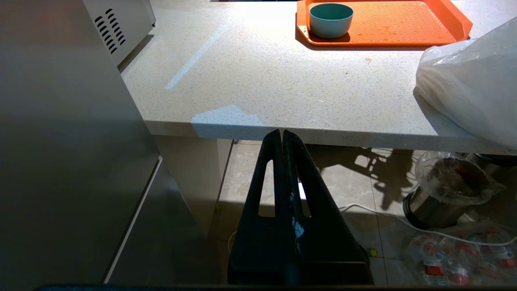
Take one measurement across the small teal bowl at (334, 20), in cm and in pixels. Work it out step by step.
Physical size ≈ 10.0 cm
Opposite edges: (309, 20), (351, 20)
Size in pixels = 351 − 309 = 42 px
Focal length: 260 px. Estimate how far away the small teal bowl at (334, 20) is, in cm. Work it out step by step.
Distance = focal length × physical size ÷ size in pixels = 260 × 10.0 ÷ 42 = 61.9 cm
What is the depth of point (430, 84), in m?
0.468
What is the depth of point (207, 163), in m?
1.043
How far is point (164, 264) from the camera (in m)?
0.520
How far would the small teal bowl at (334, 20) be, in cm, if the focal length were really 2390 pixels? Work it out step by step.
Distance = focal length × physical size ÷ size in pixels = 2390 × 10.0 ÷ 42 = 569.0 cm
